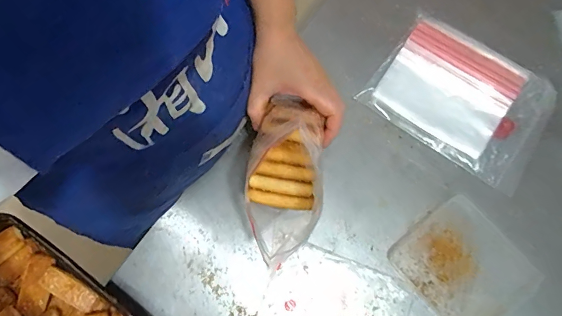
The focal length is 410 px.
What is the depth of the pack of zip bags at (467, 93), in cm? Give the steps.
Edge pixels: (386, 58), (537, 143)
Actual size ≈ 23.4 cm
Size in the image = √((537 − 386)² + (143 − 58)²) = 173 px
Distance from the camera = focal length × actual size / size in the image = 410 × 23.4 / 173 = 55.5 cm
